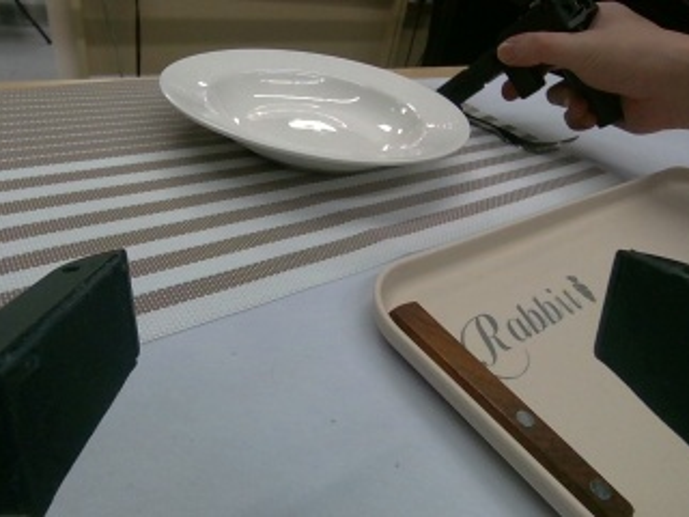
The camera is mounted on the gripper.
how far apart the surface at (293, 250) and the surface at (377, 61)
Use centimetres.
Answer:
approx 196.2 centimetres
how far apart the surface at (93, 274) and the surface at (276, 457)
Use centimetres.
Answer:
approx 9.4 centimetres
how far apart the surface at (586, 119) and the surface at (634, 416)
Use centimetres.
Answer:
approx 28.9 centimetres
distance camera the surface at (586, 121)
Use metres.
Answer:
Depth: 0.398 metres.
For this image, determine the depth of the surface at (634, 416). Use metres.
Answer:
0.186 metres from the camera.
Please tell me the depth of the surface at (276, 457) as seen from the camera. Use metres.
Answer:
Approximately 0.145 metres.
